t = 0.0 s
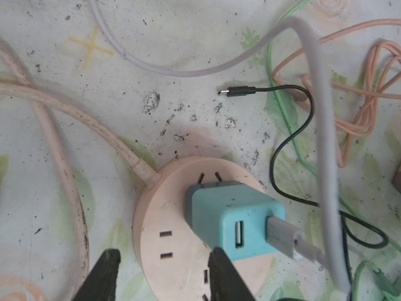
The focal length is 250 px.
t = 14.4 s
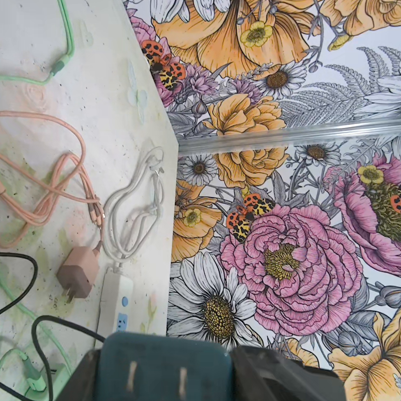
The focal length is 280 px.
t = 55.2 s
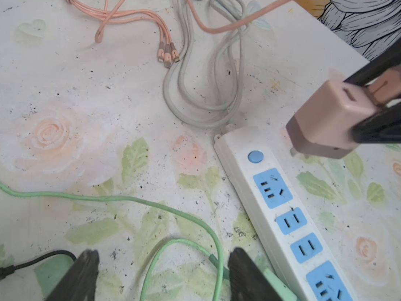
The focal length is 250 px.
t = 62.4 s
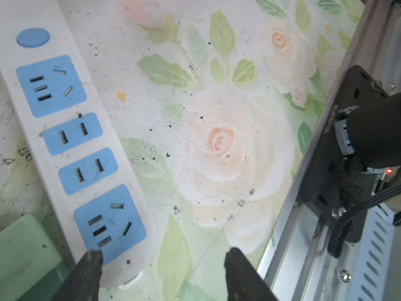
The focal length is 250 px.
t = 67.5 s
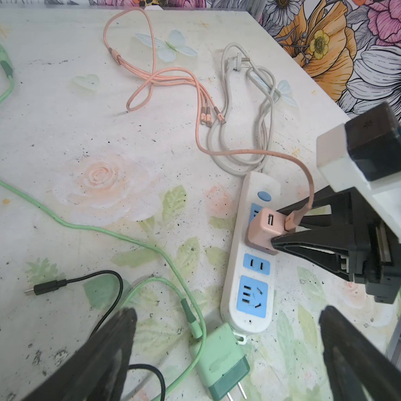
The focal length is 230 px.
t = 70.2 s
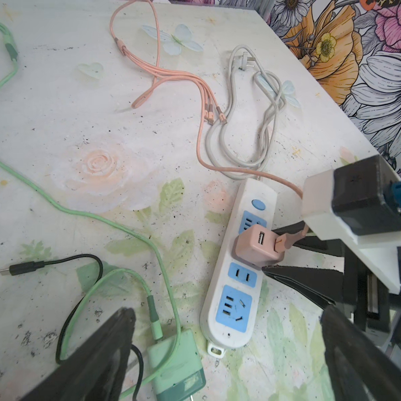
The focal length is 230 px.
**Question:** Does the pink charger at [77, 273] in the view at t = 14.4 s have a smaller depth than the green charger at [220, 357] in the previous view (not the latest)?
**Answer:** no

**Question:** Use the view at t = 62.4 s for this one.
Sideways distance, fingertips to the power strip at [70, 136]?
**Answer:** 0.057 metres left

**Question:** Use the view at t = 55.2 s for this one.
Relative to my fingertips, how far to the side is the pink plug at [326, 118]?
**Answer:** 0.104 metres right

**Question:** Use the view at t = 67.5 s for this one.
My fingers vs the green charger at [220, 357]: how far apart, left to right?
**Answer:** 0.005 metres left

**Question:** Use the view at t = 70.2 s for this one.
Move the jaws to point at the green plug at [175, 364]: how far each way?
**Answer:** 0.044 metres left; 0.126 metres down

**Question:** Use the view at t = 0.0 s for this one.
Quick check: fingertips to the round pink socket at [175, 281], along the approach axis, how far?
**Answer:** 0.038 metres

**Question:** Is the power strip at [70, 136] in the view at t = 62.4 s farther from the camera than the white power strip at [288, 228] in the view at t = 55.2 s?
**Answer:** no

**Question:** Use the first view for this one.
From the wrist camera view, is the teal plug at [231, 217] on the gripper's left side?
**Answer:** no

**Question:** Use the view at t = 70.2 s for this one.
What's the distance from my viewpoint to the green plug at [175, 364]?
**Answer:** 0.197 metres

